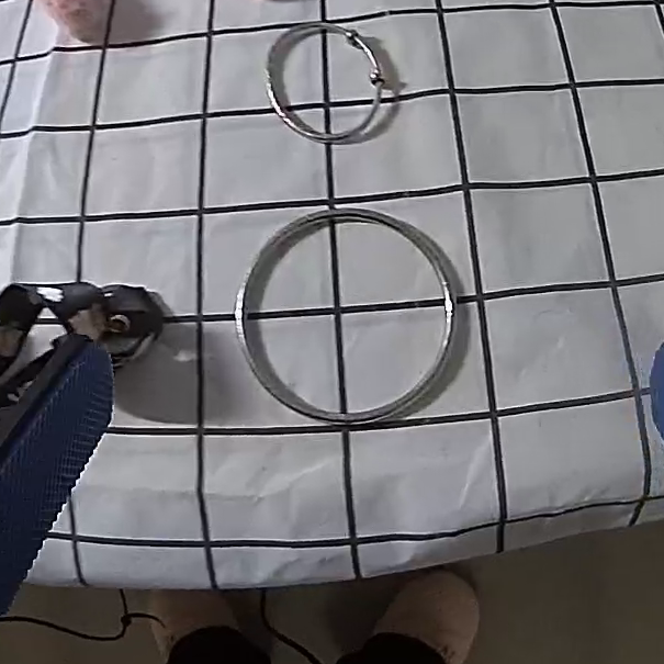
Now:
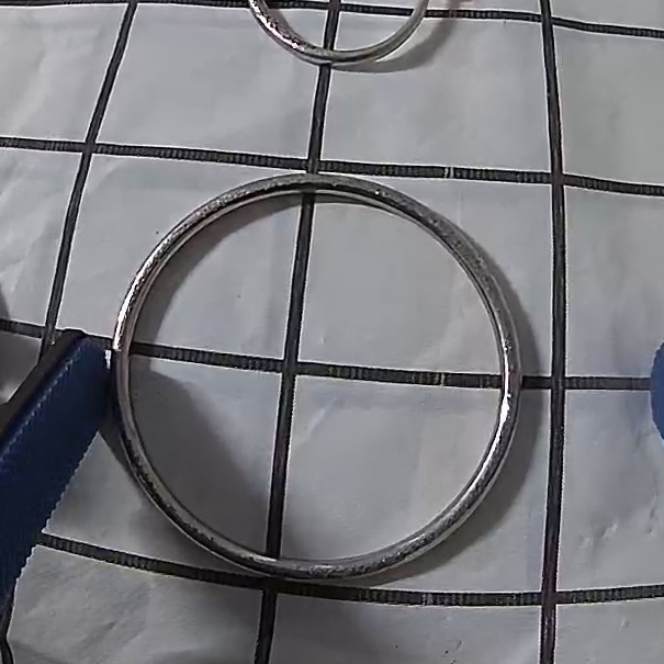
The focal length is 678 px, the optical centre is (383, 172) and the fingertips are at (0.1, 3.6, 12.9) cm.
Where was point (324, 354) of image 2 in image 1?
[354, 301]
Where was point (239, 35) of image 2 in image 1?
[273, 131]
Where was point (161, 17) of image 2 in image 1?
[223, 125]
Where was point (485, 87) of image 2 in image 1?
[420, 140]
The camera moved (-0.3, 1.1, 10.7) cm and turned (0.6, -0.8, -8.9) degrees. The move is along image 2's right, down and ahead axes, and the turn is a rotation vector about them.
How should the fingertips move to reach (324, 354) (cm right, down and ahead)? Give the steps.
In image 1: (354, 301)
Lens distortion: too large to triangulate
Estimated depth ≈ 11.4 cm
Right of the camera = (x − centre x) × depth / focal length = (324 − 383) × 11.4 / 678 = -1.0 cm
Down from the camera = (y − centre y) × depth / focal length = (354 − 172) × 11.4 / 678 = 3.1 cm
From the fingertips = (right, down, depth) − fingertips = (-1.0, 3.1, 11.4) − (0.1, 3.6, 12.9) = (-1.1, -0.5, -1.5) cm
If I closed now, would that point be between the fingertips? yes
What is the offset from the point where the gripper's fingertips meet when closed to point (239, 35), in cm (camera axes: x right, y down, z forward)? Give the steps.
In image 1: (273, 131)
Lens distortion: small
Without the rotation = (273, 131) rotated by (-0.6, 0.8, 8.9) degrees = (290, 122)
Shift in y = 122 − 35 = 87 px
Pixels from centre = 122 − 172 = -50 px
Depth = (focal length × move down − pixels from centre × move ahead) / shift = (678 × 1.1 − (-50) × 10.7) / 87 = (745.8 − (-535)) / 87 = 1280.8 / 87 = 14.7 cm
Right of the camera ≈ -3.2 cm
Down from the camera ≈ -3.1 cm
From the fingertips = (right, down, depth) − fingertips = (-3.2, -3.1, 14.7) − (0.1, 3.6, 12.9) = (-3.3, -6.7, 1.8) cm
If I closed now, would that point be between the fingertips? no
